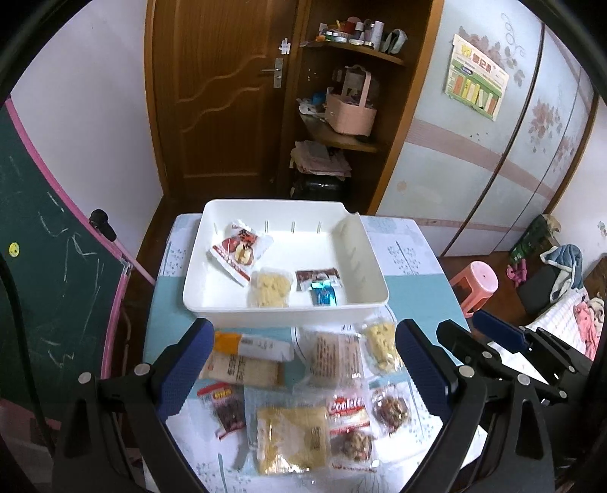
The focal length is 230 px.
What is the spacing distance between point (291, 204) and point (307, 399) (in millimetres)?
357

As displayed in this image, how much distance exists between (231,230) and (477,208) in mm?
1472

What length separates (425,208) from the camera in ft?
3.670

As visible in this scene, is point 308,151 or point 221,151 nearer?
point 308,151

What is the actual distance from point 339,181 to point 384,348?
1.033 metres

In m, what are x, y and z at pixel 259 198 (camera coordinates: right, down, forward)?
(-0.315, -0.436, 1.670)

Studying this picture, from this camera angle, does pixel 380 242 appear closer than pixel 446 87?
Yes

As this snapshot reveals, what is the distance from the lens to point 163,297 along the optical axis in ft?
1.231

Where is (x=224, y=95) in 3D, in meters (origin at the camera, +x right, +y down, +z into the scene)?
(-0.445, -0.929, 1.052)

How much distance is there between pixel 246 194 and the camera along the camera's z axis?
1629 millimetres

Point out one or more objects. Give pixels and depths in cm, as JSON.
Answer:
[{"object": "loose snacks", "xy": [304, 387], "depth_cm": 28.3}, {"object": "white bin", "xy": [213, 300], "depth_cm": 38.7}, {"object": "puffed-snack bag", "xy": [269, 291], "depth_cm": 38.5}]

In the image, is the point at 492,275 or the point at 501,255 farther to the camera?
the point at 501,255

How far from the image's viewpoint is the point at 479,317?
146 millimetres

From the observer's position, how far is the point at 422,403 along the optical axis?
12.05 inches

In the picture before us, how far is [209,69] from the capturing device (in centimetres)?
90.4

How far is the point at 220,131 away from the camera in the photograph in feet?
4.028

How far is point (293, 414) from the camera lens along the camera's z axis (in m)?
0.251

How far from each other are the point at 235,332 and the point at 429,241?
54.34 inches
